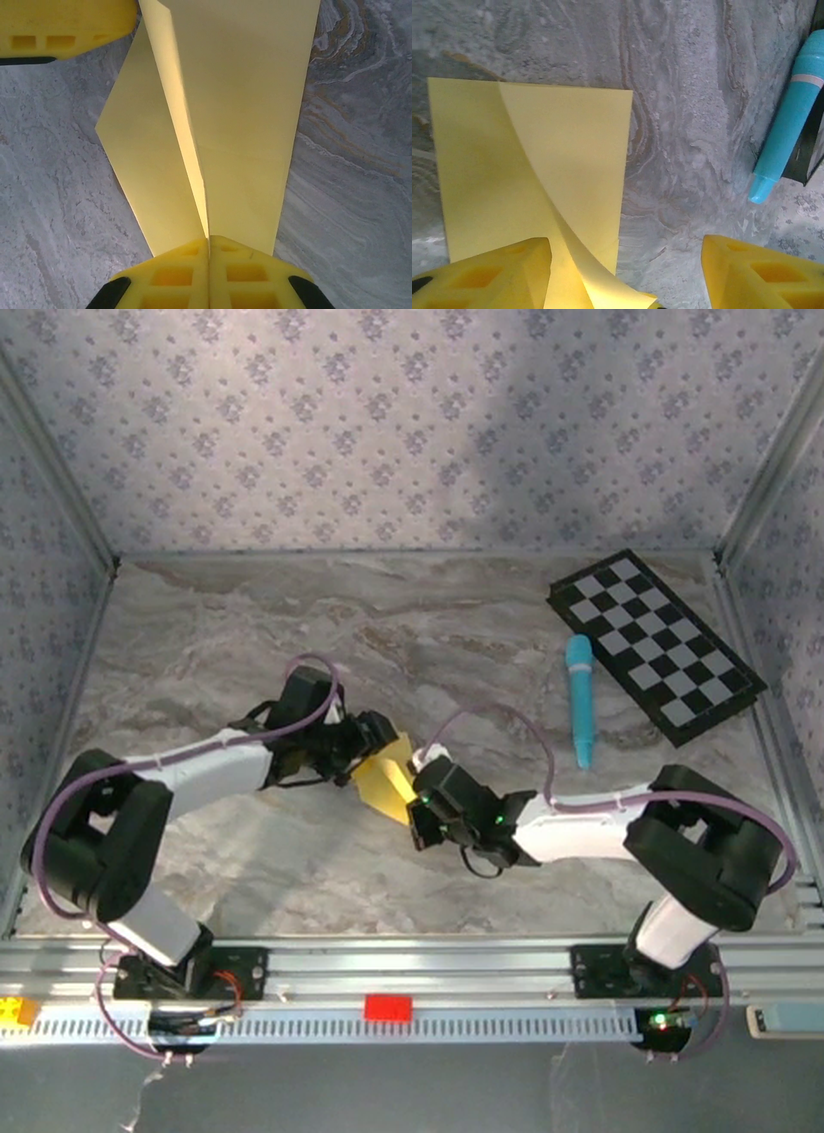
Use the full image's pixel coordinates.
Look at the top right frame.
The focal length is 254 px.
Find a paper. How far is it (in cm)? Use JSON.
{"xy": [528, 174], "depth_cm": 11.8}
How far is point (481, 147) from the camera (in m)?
0.101
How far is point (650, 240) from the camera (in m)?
0.212
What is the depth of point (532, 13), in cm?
10.0
